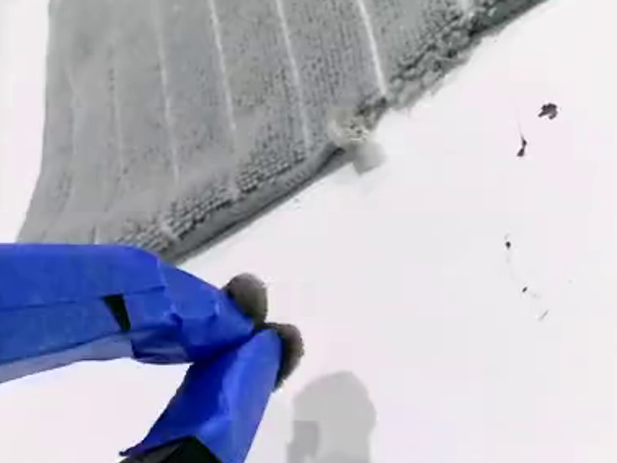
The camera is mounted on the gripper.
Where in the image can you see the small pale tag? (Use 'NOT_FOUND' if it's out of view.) (351, 131)
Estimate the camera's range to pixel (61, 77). 0.316 m.
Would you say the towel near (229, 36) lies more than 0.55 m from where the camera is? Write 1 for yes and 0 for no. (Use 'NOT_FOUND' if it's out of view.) 0
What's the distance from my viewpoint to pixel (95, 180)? 0.265 m.
